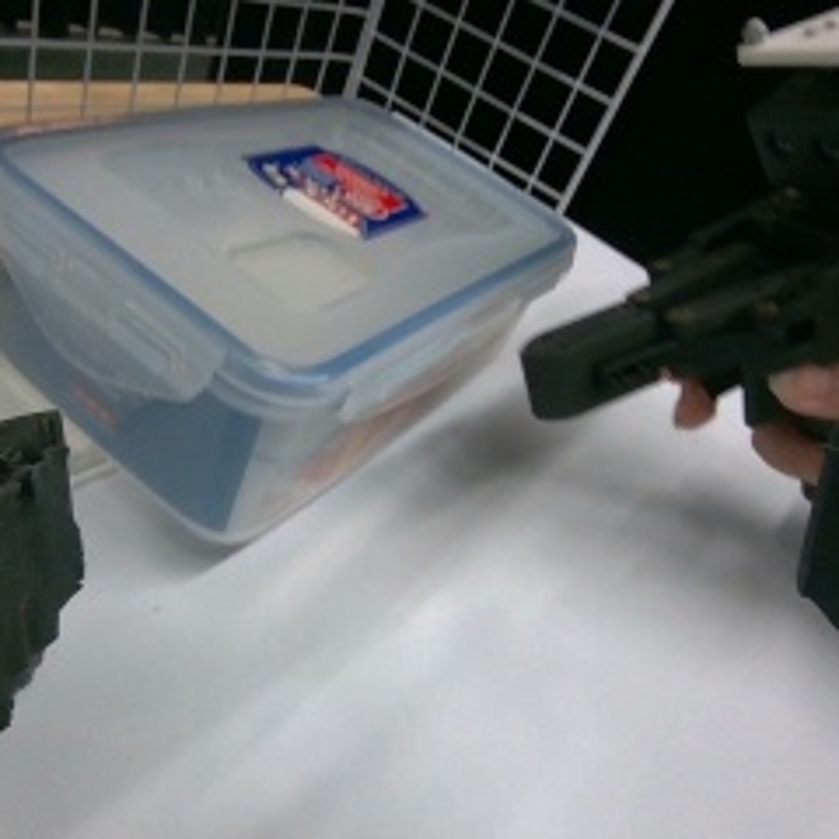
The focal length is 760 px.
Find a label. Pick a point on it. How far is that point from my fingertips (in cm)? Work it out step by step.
Where the fingertips would meet: pixel (431, 470), depth ≈ 11.4 cm
Label: pixel (323, 183), depth ≈ 25.3 cm
Ahead = object depth - fingertip depth = 25.3 - 11.4 = 13.9 cm
Right of the fingertips ≈ -2.4 cm
Down from the fingertips ≈ -8.7 cm
Straight-line distance = sqrt(ahead^2 + right^2 + down^2) = sqrt(13.9^2 + (-2.4)^2 + (-8.7)^2) = 16.6 cm
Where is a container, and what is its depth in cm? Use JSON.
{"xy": [267, 270], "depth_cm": 20.4}
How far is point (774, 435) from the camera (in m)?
0.274
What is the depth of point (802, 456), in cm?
26.8
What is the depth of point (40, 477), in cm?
7.9
